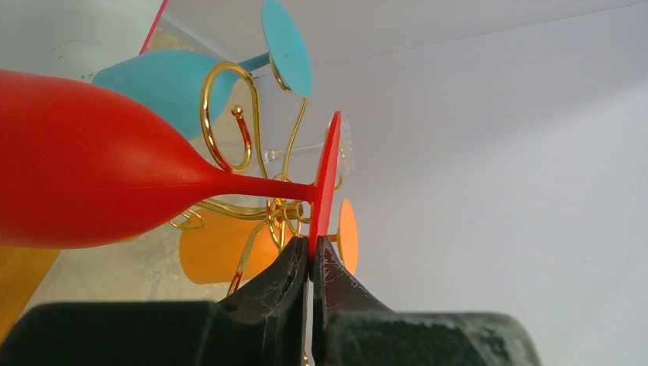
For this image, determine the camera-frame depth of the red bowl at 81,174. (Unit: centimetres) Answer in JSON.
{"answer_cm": 13.2}

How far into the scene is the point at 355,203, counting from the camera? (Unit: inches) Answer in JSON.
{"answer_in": 32.7}

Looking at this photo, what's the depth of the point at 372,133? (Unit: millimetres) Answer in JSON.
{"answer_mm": 824}

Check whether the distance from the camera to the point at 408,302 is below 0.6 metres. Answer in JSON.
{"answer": false}

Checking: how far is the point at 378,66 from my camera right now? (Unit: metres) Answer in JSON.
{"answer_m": 0.826}

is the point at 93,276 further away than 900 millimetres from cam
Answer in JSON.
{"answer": false}

